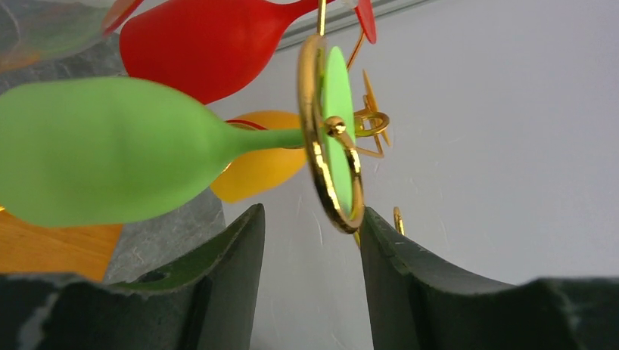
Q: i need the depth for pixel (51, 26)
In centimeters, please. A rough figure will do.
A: 35
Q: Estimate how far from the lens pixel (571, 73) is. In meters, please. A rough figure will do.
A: 0.47
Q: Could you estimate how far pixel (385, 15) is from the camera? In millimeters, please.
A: 554
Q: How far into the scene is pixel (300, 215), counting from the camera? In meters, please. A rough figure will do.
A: 0.61
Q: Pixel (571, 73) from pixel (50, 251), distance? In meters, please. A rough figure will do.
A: 0.69
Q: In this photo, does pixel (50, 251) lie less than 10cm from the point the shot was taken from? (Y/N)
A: N
